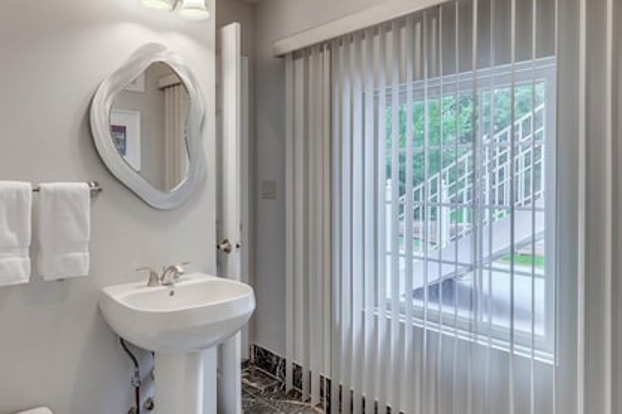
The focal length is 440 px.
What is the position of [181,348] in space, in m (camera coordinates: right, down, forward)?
(-0.45, 0.48, 1.49)

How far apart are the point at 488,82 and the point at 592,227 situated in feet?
2.12

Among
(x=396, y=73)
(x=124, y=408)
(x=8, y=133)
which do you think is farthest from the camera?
(x=396, y=73)

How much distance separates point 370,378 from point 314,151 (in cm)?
121

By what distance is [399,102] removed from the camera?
6.91ft

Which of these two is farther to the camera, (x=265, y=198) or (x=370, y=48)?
(x=265, y=198)

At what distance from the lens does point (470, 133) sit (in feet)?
6.21

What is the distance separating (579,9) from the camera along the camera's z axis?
5.35 feet

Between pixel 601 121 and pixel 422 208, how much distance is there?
2.39 ft

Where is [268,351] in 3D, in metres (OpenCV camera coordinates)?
(-0.29, 0.93, 2.90)

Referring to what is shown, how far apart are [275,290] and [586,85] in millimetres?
1946

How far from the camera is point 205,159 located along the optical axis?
1977 millimetres

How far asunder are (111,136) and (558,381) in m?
1.88

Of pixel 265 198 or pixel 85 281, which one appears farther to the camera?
pixel 265 198

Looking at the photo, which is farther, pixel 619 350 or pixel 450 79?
pixel 450 79

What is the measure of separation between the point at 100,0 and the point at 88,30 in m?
0.13

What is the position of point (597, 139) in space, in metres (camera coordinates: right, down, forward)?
(0.97, -0.24, 1.64)

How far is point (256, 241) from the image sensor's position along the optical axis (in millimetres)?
2936

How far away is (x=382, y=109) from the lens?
2.18 m

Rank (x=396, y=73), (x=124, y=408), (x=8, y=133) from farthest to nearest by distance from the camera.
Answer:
(x=396, y=73)
(x=124, y=408)
(x=8, y=133)

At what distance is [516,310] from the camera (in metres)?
1.82

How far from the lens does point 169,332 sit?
1.43 meters

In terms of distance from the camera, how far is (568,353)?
1717 mm
